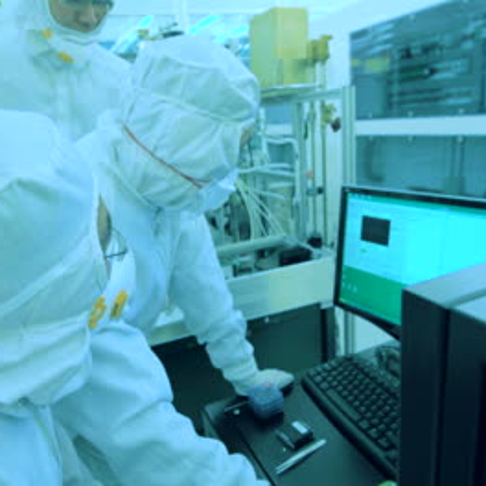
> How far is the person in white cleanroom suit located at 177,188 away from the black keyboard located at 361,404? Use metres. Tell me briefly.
0.463 m
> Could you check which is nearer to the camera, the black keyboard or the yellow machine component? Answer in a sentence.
The black keyboard is in front.
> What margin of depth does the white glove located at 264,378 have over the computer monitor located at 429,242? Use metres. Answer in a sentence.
The white glove located at 264,378 is farther by 0.178 m.
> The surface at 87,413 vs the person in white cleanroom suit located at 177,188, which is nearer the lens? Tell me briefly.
Looks like the surface at 87,413.
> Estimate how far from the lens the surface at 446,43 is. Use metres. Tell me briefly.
Looks like 2.033 m.
